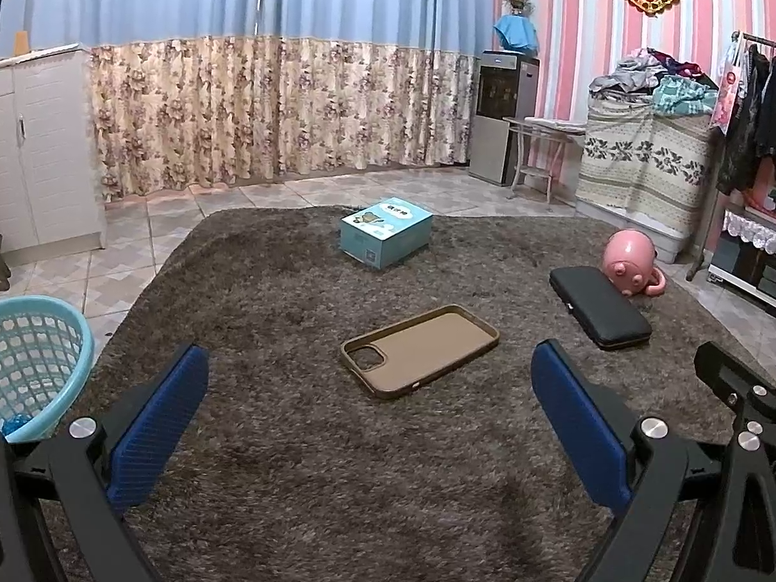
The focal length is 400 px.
Measured end to end, the teal box is approximately 4.9 in.
The teal box is approximately 3.3 in in width.
The distance from the camera to the brown rug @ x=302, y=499 is 8.1 in.
The estimated distance from the teal box @ x=386, y=233 to the brown phone case @ x=417, y=348 is 6.5 in.
